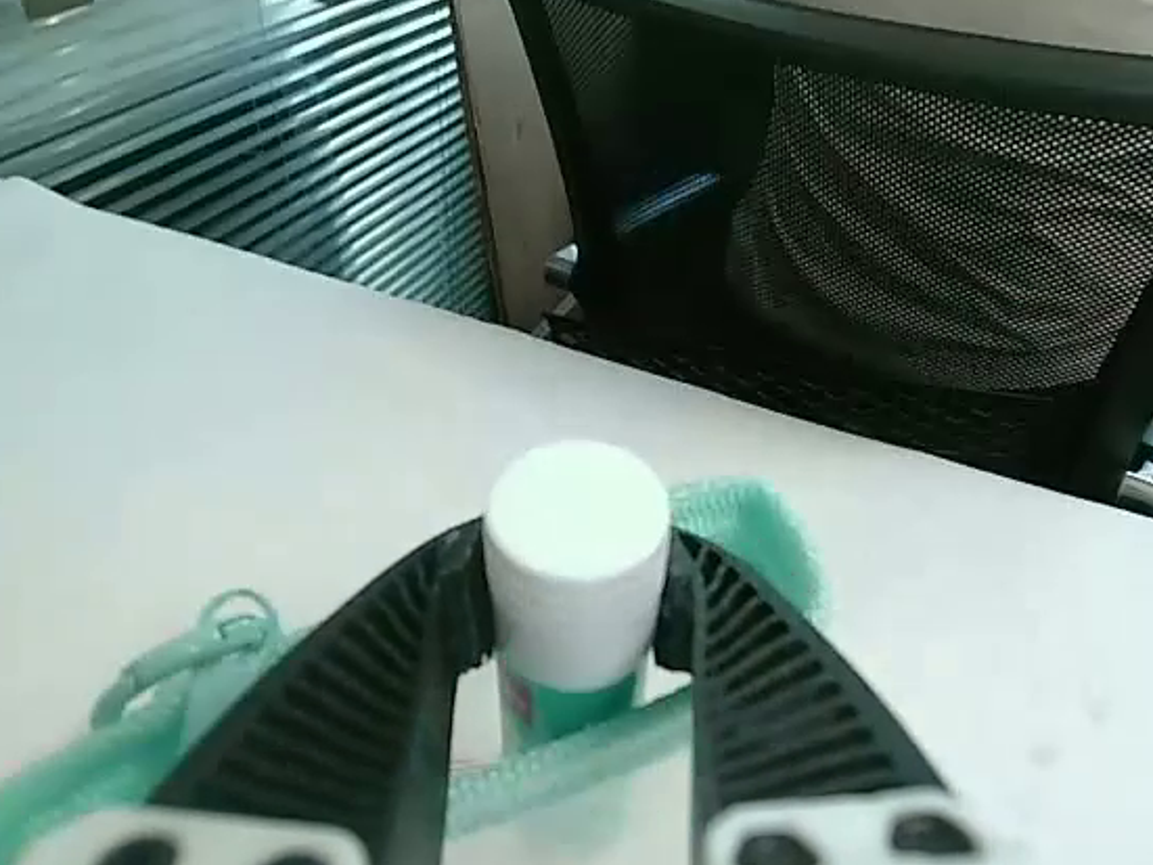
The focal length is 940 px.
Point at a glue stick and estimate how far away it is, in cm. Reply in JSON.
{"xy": [578, 507], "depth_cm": 12.4}
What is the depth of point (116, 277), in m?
0.580
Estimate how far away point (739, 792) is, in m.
0.084
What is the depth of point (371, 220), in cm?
108.4
